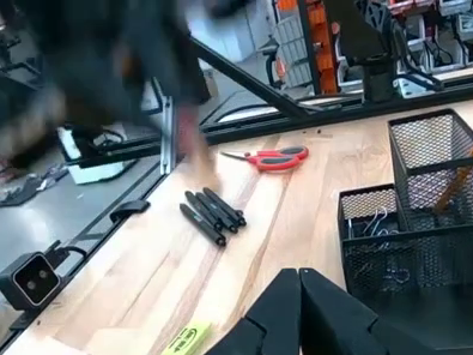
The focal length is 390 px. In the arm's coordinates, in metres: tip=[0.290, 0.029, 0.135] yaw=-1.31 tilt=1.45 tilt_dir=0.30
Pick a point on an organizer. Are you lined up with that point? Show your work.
Organizer: pixel (432, 139)
Going straight down, the gripper lands: below the image
Gap right in the image ≈ 0.125 m
Gap up in the image ≈ 0.231 m
Image right, in the arm's axes = (cos(yaw), sin(yaw)) = (cos(-1.31), sin(-1.31)) = (0.258, -0.966)
Image up, in the arm's axes = (-sin(yaw), cos(yaw)) = (0.966, 0.258)
Move = gap right × image right + gap up × image up = 0.125 × (0.258, -0.966) + 0.231 × (0.966, 0.258) = (0.255, -0.061) m
Goal = tip + move = (0.290, 0.029) + (0.255, -0.061) = (0.545, -0.032) m
Distance to move = √(0.255² + (-0.061)²) = 0.262 m
Lined up (within 0.02 m)? 0.262 ≥ 0.02, so no
